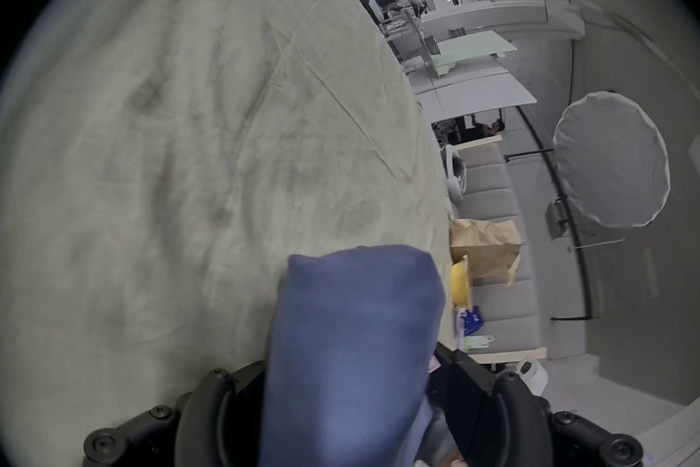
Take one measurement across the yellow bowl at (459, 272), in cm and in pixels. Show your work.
True size ≈ 13.7 cm
Edge pixels: (457, 262), (463, 307)
Size in pixels = sqrt((463 - 457)^2 + (307 - 262)^2) = 45 px
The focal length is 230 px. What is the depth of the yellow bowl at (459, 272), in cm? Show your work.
Distance from the camera = focal length * true size / size in pixels = 230 * 13.7 / 45 = 70.0 cm
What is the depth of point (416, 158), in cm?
48.7
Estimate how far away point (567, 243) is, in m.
4.735
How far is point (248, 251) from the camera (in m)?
0.098
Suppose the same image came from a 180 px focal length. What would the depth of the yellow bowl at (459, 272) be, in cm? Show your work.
Distance from the camera = focal length * true size / size in pixels = 180 * 13.7 / 45 = 54.8 cm
